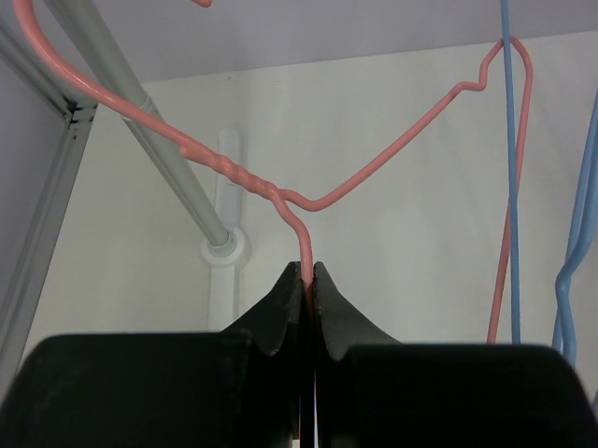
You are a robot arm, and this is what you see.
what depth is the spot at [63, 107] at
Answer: 0.644m.
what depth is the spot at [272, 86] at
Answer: 0.592m.
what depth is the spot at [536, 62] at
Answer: 0.551m.
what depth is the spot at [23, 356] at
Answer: 0.437m.
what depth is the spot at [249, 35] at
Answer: 0.561m.
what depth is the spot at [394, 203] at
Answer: 0.471m.
